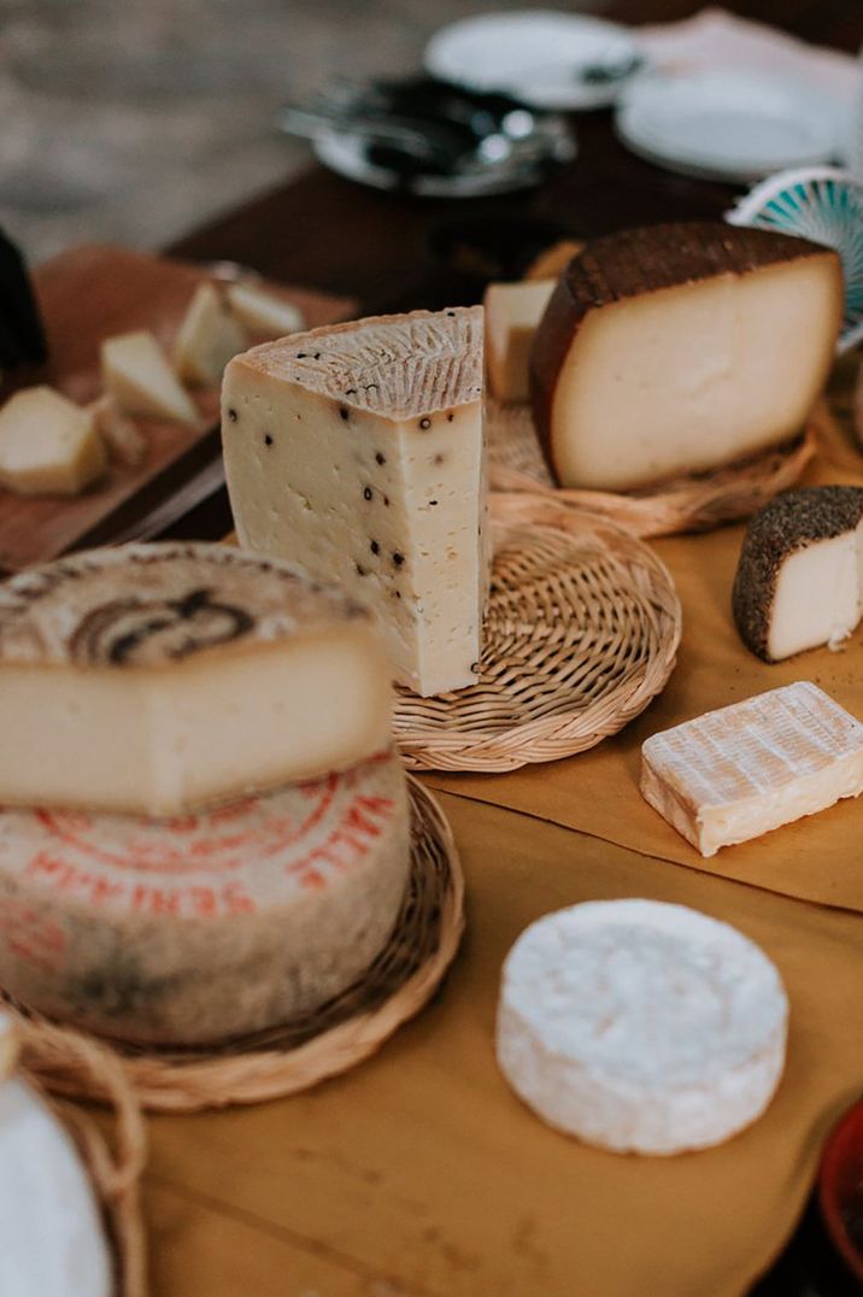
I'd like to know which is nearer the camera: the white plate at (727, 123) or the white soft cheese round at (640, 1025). Should be the white soft cheese round.
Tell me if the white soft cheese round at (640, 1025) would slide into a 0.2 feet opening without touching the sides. No
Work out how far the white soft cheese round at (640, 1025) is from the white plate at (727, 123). My estimate is 3.4 feet.
